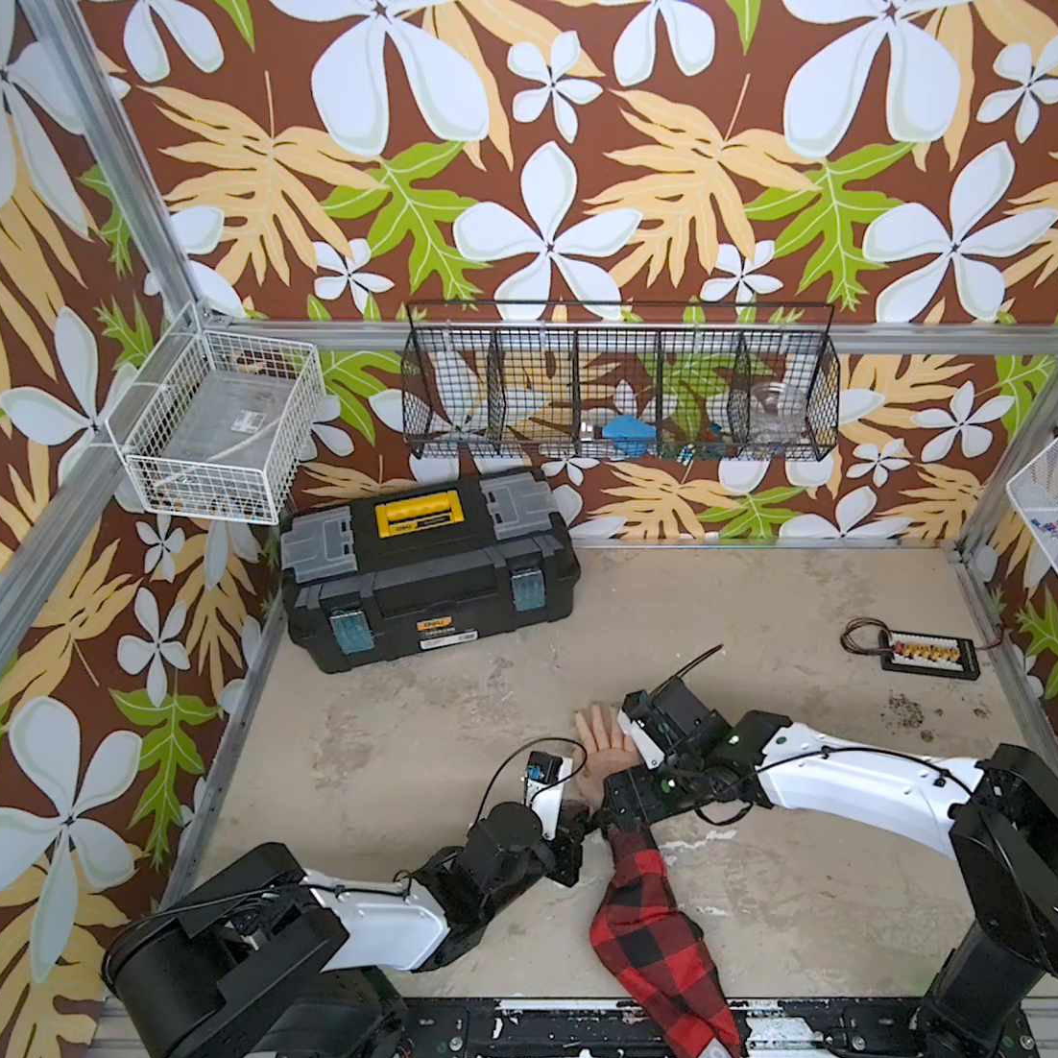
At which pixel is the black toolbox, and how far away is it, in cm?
(398, 568), 96.6 cm
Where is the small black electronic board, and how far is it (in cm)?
(915, 652), 106.8 cm
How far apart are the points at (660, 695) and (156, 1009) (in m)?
0.459
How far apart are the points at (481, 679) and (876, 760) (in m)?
0.639
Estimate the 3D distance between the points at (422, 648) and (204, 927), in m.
0.632
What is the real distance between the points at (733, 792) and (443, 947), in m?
0.297
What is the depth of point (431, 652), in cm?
108.2
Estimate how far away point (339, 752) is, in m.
0.980
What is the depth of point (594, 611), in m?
1.151
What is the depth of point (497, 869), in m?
0.680
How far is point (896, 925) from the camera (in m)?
0.839
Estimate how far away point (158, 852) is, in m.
0.883
